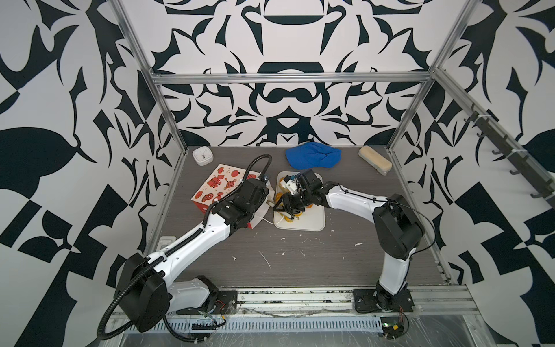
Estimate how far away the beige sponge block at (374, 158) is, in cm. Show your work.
True span ≈ 18.7 cm
Opposite edges: (359, 147), (389, 170)
Span in the image = √((389 - 359)² + (170 - 147)²) = 38 px
Focal length ≈ 220 px
Depth = focal length · true span / span in the image = 220 · 18.7 / 38 = 108.3 cm
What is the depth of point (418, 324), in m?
0.713
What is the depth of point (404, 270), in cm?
57.3
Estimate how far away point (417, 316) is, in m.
0.714
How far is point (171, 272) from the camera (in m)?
0.428
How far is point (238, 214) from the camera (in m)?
0.564
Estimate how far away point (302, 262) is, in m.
0.843
